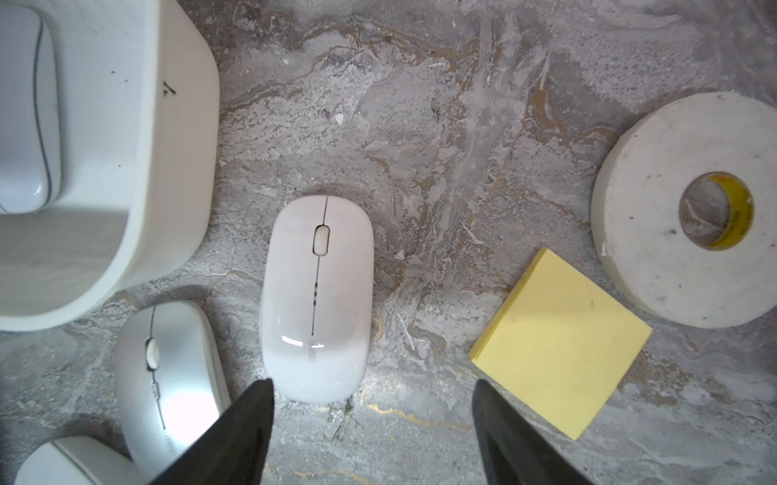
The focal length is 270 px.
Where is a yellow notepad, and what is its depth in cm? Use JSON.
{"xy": [559, 344], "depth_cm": 15.8}
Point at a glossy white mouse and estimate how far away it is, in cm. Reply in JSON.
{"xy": [171, 388], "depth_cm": 14.7}
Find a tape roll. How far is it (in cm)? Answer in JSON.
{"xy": [646, 180], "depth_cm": 15.4}
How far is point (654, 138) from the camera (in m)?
0.154
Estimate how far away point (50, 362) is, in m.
0.173
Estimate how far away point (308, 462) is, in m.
0.171
